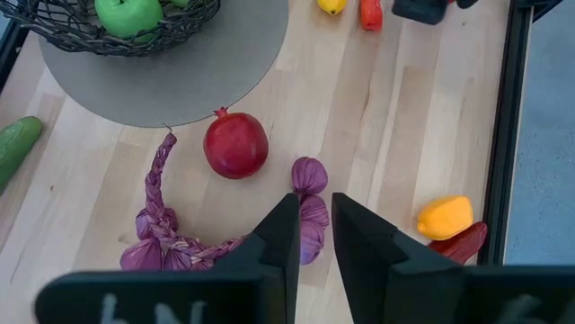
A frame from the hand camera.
Measured at the fingertips, my distance to the pomegranate at pixel x=235, y=147 is 239 mm.
The purple braid at pixel x=167, y=229 is positioned to the gripper's left.
In the eye-in-hand camera, the up/down gap between the gripper's aim and the purple braid at pixel x=167, y=229 is 137 mm down.
Counting only the direction the gripper points, the purple braid at pixel x=167, y=229 is ahead of the jaw tips by 190 mm.
